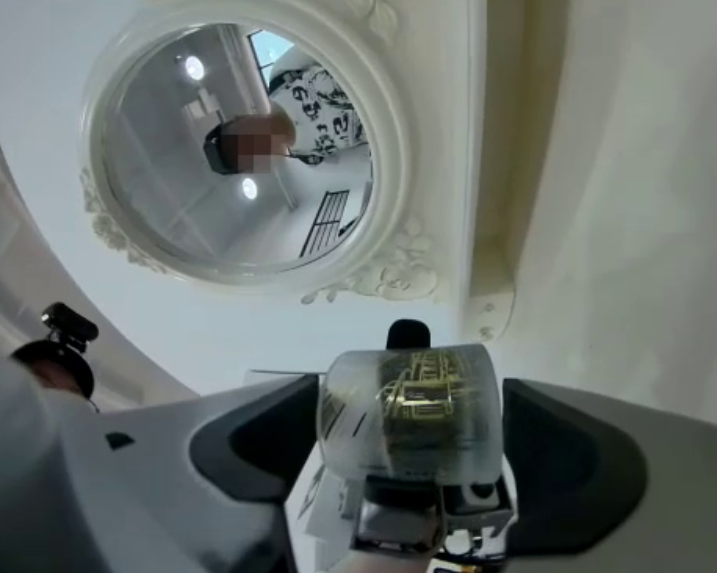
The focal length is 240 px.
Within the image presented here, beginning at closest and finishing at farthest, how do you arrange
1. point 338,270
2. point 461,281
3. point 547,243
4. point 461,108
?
1. point 461,108
2. point 547,243
3. point 461,281
4. point 338,270

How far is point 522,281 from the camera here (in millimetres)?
288

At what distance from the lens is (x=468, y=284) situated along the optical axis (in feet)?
0.93

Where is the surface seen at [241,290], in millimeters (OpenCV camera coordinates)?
(-267, 12, 533)

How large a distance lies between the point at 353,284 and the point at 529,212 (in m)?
0.35

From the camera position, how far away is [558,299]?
20.6 cm

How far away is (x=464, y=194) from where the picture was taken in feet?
0.65

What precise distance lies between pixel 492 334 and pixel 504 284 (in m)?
0.11

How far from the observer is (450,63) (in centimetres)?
17.5

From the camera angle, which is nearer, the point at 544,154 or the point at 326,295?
the point at 544,154

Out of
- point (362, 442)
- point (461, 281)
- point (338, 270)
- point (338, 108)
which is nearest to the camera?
point (362, 442)

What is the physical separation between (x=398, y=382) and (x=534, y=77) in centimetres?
29.5

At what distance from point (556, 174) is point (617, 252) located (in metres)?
0.10

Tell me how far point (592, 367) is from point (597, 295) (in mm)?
76

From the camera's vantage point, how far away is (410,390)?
9.8 cm

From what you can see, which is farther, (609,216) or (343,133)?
(343,133)

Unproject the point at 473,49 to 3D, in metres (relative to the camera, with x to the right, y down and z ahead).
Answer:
(0.069, -0.156, 0.098)

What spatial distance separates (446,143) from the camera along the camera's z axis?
25.0cm

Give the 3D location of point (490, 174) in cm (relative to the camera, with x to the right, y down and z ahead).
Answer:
(18.0, -15.5, 27.1)

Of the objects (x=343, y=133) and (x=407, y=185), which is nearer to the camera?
(x=407, y=185)

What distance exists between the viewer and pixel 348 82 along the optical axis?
20.2cm

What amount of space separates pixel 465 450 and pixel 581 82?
9.91 inches

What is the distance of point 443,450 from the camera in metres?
0.09
